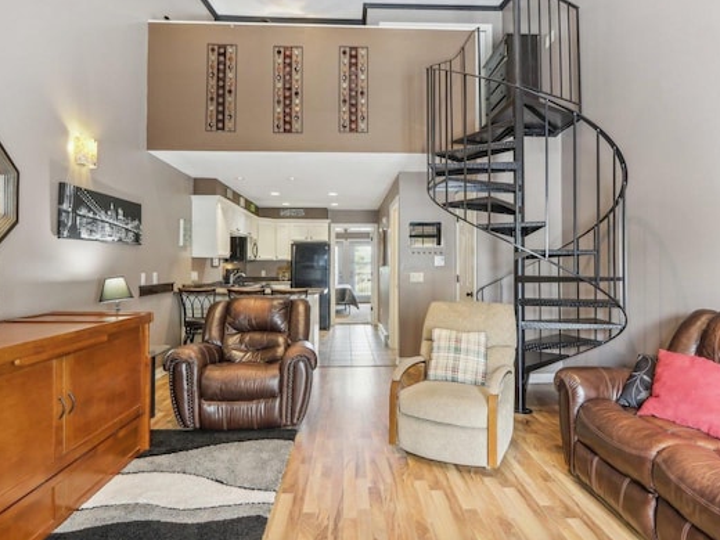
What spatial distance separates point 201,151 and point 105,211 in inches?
48.5

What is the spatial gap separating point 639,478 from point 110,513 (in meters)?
2.53

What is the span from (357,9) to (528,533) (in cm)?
615

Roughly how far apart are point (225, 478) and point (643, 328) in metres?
3.18

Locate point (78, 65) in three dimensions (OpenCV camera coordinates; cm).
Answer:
(-214, -156, 324)

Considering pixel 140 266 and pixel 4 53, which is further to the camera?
pixel 140 266

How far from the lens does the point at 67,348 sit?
2086 mm

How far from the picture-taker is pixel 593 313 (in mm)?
4004

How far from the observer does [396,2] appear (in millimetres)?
5486

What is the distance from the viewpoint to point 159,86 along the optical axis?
4.41 metres

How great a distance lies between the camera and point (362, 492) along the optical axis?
2.39m

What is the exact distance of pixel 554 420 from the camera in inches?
136

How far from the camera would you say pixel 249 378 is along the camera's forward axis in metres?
3.13

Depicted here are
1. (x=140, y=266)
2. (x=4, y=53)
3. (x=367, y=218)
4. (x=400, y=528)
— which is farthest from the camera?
(x=367, y=218)

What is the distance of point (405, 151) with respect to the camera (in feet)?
14.9

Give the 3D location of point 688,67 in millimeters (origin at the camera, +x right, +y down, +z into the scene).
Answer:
(2211, -1364, 2747)

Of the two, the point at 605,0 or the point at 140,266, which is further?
the point at 140,266

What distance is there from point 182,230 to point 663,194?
5160 millimetres

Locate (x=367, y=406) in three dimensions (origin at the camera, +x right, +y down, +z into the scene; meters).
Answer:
(0.07, 1.22, 3.82)

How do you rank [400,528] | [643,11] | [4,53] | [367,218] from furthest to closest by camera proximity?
[367,218] > [643,11] > [4,53] > [400,528]

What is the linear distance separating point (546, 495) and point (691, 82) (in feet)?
9.15

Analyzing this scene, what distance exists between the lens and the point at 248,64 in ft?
14.6

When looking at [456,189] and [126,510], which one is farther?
[456,189]
